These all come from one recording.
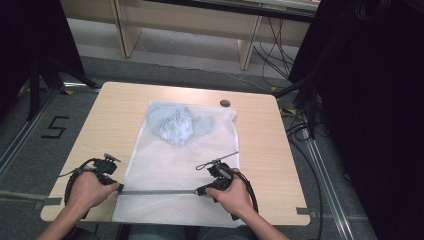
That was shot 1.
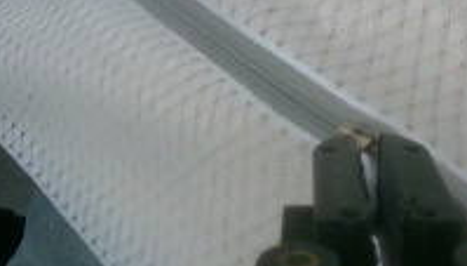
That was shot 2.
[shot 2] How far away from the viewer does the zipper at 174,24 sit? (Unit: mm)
204 millimetres

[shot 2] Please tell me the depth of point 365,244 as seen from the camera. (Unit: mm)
76 millimetres

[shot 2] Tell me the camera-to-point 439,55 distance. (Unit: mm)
147 millimetres

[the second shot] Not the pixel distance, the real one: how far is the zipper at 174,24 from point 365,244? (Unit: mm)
147 millimetres

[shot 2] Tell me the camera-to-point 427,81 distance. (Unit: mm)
148 millimetres

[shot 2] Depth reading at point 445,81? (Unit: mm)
145 millimetres

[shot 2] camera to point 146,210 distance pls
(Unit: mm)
195 millimetres

